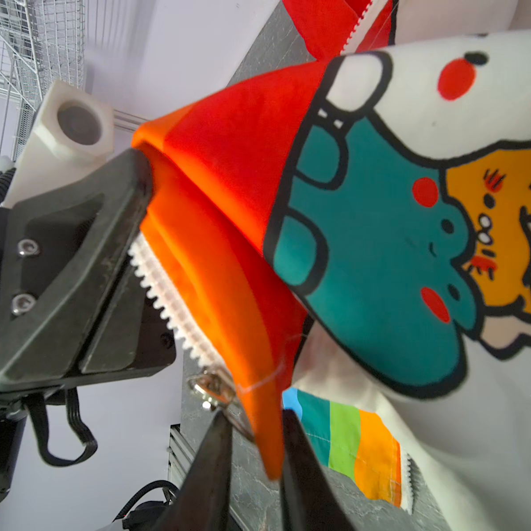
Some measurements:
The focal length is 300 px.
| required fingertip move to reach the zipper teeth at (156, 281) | left 2.7 cm / up 4.3 cm / forward 1.2 cm |
